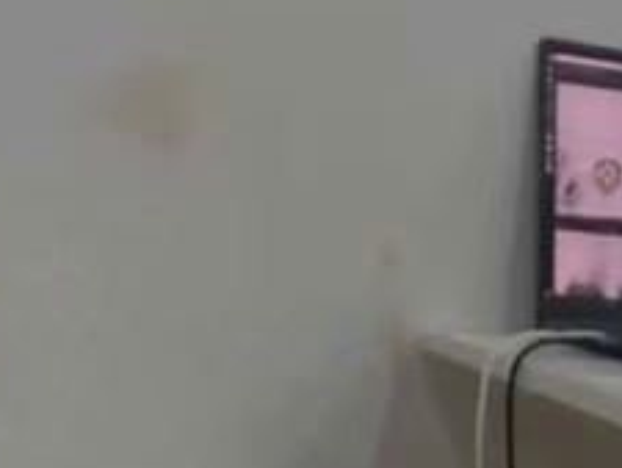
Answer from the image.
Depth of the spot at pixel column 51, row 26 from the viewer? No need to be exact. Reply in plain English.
Seen from the camera, the spot at pixel column 51, row 26 lies at a depth of 68 cm.
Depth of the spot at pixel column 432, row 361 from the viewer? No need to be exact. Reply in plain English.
Seen from the camera, the spot at pixel column 432, row 361 lies at a depth of 80 cm.
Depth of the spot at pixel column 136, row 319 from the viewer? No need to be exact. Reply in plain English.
Seen from the camera, the spot at pixel column 136, row 319 lies at a depth of 71 cm.
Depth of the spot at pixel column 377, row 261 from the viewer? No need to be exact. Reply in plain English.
Seen from the camera, the spot at pixel column 377, row 261 lies at a depth of 78 cm.
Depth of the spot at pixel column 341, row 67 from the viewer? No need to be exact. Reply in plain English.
Seen from the camera, the spot at pixel column 341, row 67 lies at a depth of 77 cm.
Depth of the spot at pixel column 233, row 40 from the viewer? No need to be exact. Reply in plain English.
Seen from the camera, the spot at pixel column 233, row 40 lies at a depth of 73 cm.
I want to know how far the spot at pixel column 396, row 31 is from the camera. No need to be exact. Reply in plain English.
Looking through the camera, the spot at pixel column 396, row 31 is about 79 cm away.
